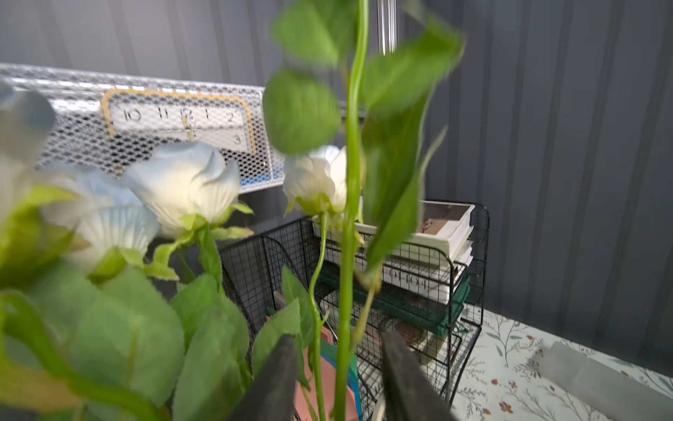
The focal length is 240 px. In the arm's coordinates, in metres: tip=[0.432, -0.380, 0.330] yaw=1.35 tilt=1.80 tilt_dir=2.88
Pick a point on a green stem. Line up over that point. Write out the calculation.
Green stem: pixel (363, 53)
Spot straight below the gripper: (336, 343)
Gap right in the picture ~ 0.025 m
Gap up in the picture ~ 0.011 m
Picture right, in the arm's axes = (cos(yaw), sin(yaw)) = (cos(1.35), sin(1.35)) = (0.219, 0.976)
Picture up, in the arm's axes = (-sin(yaw), cos(yaw)) = (-0.976, 0.219)
Move = gap right * picture right + gap up * picture up = 0.025 * (0.219, 0.976) + 0.011 * (-0.976, 0.219) = (-0.005, 0.027) m
Goal = tip + move = (0.432, -0.380) + (-0.005, 0.027) = (0.427, -0.353) m
Distance to move = sqrt((-0.005)**2 + 0.027**2) = 0.027 m
Lined up to begin with (within 0.02 m)? 0.027 >= 0.02, so no
